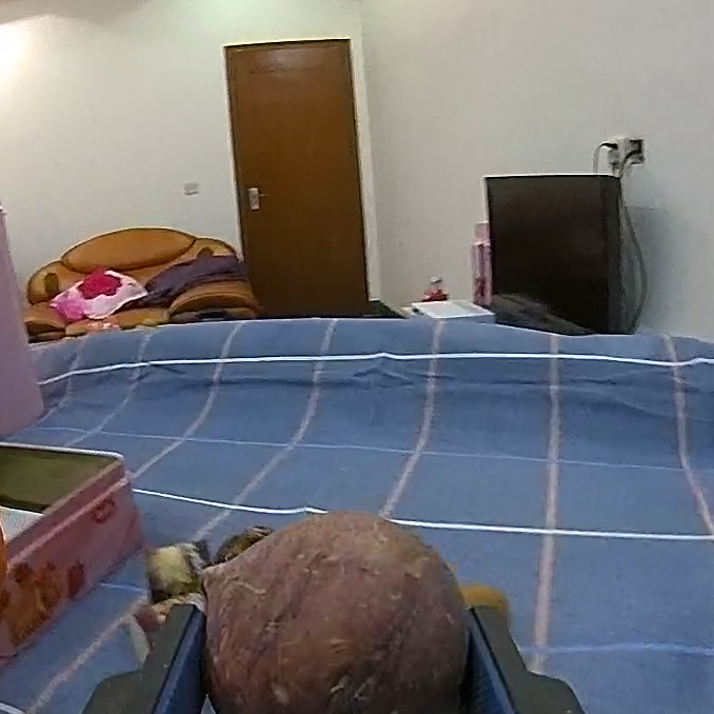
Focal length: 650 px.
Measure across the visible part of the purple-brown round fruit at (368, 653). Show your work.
True span ~ 4.3 cm
Endpoints: (203, 657), (467, 651)
Apparent span = sqrt((467 - 203)**2 + (657 - 651)**2) = 264 px
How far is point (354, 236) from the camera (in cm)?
439.7
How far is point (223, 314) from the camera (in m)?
3.412
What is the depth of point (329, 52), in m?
3.890
